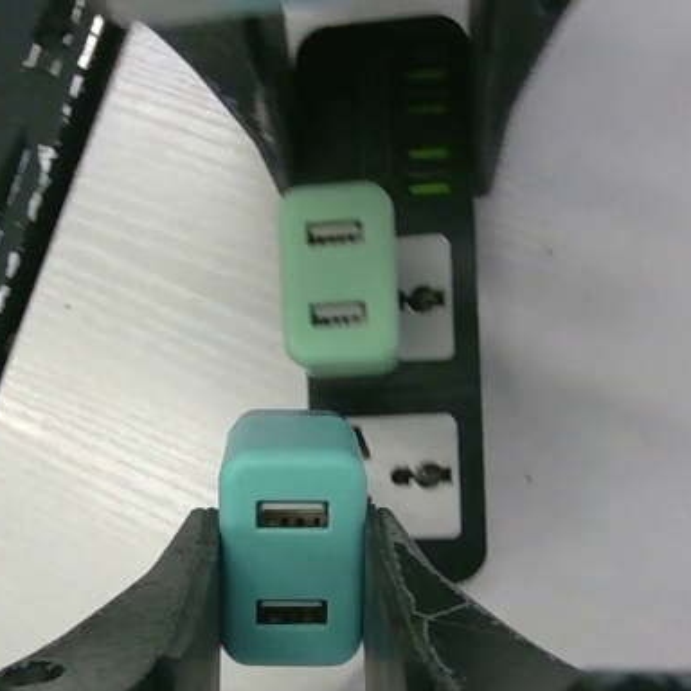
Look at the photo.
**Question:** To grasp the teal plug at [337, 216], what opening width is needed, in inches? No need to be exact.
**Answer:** 1 in

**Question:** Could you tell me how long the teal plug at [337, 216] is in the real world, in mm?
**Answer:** 42 mm

